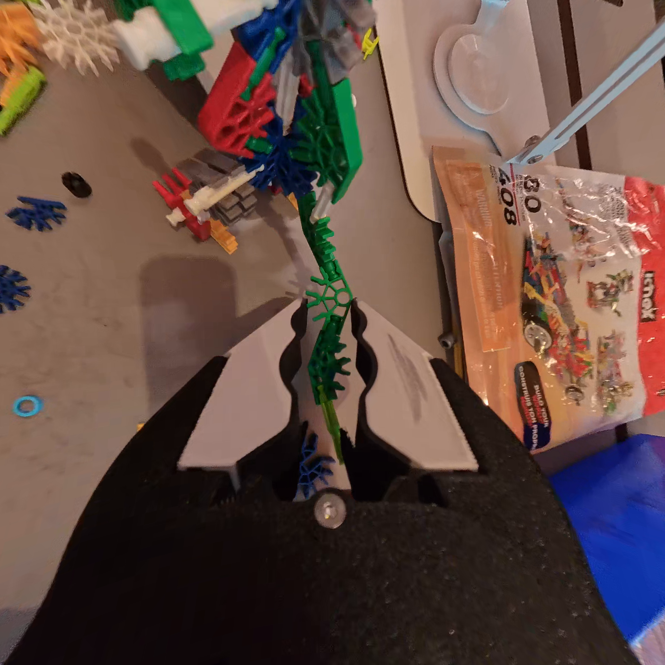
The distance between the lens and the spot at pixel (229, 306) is 7 inches.
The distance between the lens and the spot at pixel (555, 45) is 11 inches.
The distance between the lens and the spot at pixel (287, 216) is 7 inches.
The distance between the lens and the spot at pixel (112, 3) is 6 inches.
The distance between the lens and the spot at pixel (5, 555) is 5 inches.
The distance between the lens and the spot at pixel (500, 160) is 9 inches.
